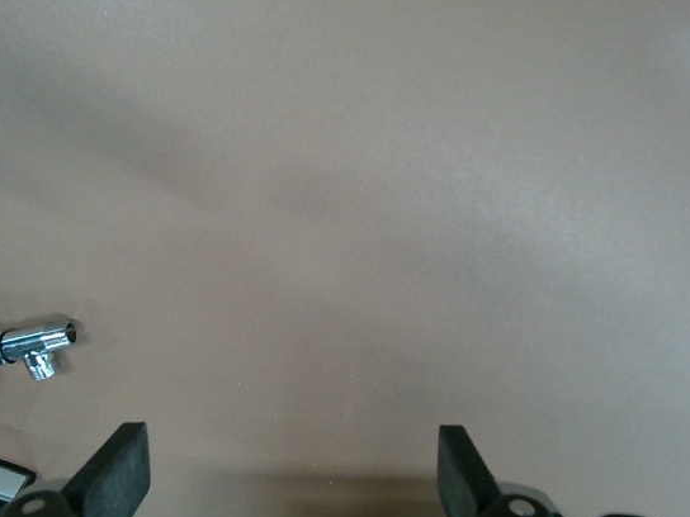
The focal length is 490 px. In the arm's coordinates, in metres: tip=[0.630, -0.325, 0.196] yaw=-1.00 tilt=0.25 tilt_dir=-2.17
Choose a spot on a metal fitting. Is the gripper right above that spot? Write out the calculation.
Metal fitting: at (31, 344)
Going straight down, the gripper lands at: (280, 266)
Offset right in the image ≈ -0.175 m
Offset up in the image ≈ -0.041 m
Image right, in the arm's axes = (cos(yaw), sin(yaw)) = (cos(-1.00), sin(-1.00)) = (0.540, -0.841)
Image up, in the arm's axes = (-sin(yaw), cos(yaw)) = (0.841, 0.540)
Move = offset right * image right + offset up * image up = -0.175 * (0.540, -0.841) + (-0.041) * (0.841, 0.540) = (-0.129, 0.125) m
Target = tip + move = (0.630, -0.325) + (-0.129, 0.125) = (0.501, -0.200) m
Length of the move = sqrt((-0.129)^2 + 0.125^2) = 0.180 m
Lined up (within 0.02 m)? 0.180 >= 0.02, so no
